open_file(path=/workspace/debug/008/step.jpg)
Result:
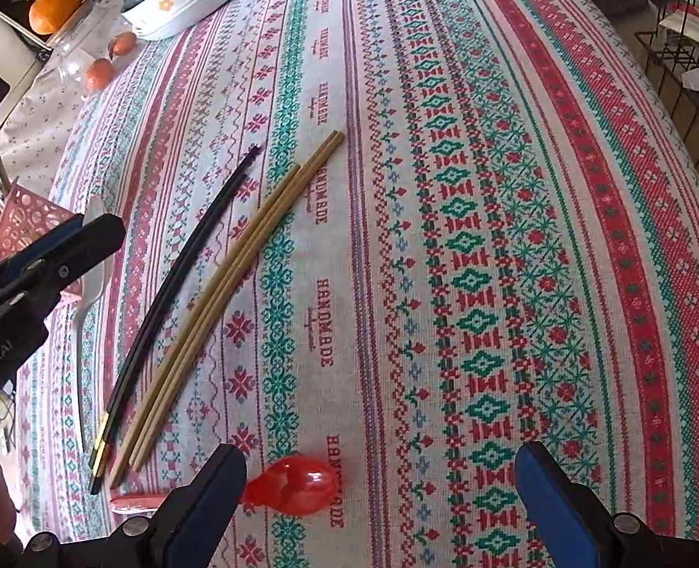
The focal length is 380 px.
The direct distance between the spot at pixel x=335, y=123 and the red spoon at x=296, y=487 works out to 19.3 cm.
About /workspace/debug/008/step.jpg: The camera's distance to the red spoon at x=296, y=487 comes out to 14.3 cm.
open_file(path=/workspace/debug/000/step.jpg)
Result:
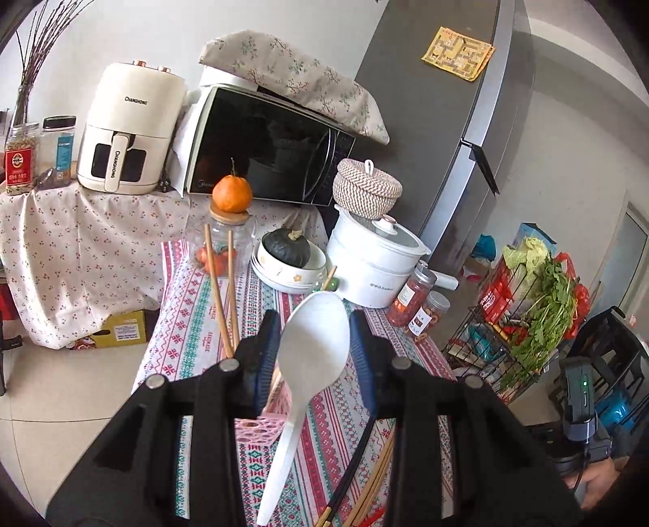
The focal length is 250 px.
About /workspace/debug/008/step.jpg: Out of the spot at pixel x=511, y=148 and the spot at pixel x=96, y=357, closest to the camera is the spot at pixel x=511, y=148.
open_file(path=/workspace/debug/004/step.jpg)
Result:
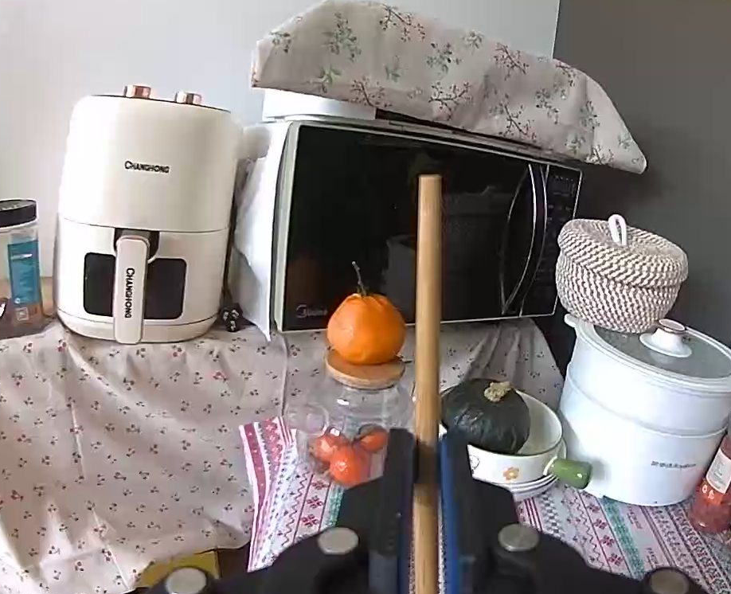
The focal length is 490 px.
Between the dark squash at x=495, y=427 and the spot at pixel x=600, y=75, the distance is 75.1 cm.
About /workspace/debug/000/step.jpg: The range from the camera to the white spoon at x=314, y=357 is 12.4 cm.
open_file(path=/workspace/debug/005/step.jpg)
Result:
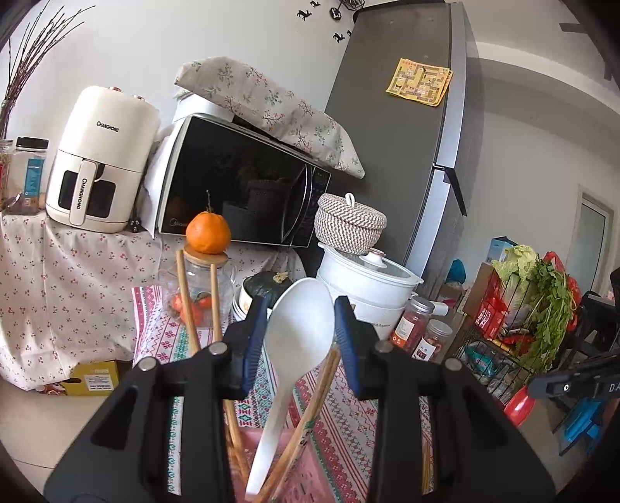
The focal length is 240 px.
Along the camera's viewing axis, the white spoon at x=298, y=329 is 13.0 cm out.
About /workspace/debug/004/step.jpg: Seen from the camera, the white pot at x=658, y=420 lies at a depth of 42.9 cm.
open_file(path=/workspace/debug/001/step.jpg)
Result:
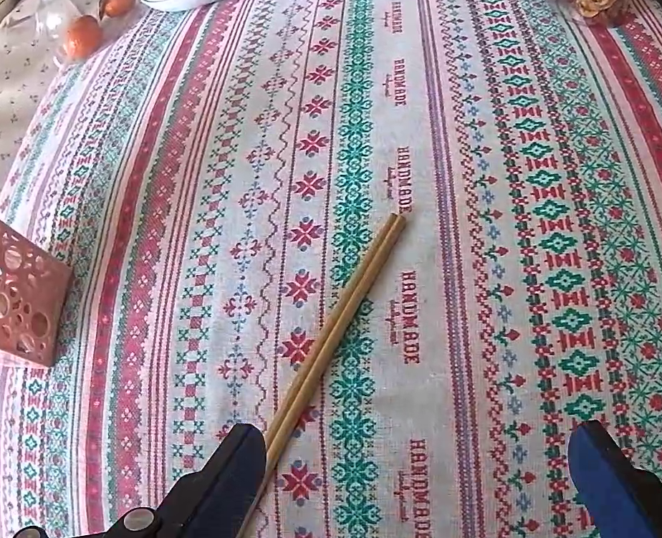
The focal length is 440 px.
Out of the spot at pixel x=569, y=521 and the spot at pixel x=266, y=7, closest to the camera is the spot at pixel x=569, y=521.
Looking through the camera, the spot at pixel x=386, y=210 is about 20.5 cm away.
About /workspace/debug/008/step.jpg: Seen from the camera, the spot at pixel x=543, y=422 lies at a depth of 12.0 cm.
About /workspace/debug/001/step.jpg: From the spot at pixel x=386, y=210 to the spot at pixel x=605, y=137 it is 12.0 cm.
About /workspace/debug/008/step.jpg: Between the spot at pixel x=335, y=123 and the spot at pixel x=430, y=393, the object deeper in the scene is the spot at pixel x=335, y=123.
